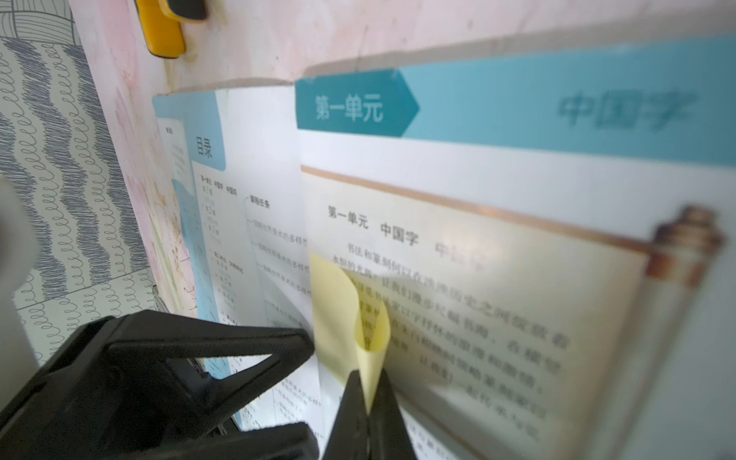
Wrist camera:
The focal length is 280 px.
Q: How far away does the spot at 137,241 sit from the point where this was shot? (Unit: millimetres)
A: 520 mm
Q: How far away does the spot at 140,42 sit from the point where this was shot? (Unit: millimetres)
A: 197 mm
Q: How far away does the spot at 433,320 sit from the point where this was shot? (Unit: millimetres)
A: 79 mm
